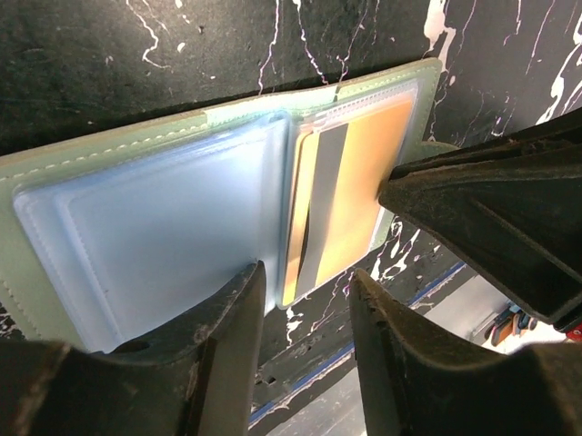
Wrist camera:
Measured from the camera, point x=222, y=175 is 11.5 cm away.
Point x=83, y=98 lies at roughly 8.7 cm from the camera.
From the viewpoint of this photo, point x=25, y=24 is 7.4 cm away.
Point x=222, y=175 and point x=538, y=173 sit about 9.9 cm from each other.
The camera sees point x=538, y=173 at a depth of 12.1 cm.
The distance from the camera to point x=153, y=62 is 9.1 cm.
Point x=177, y=311 has a depth from the camera of 13.6 cm.
The distance between the lens and point x=207, y=263 is 13.2 cm.
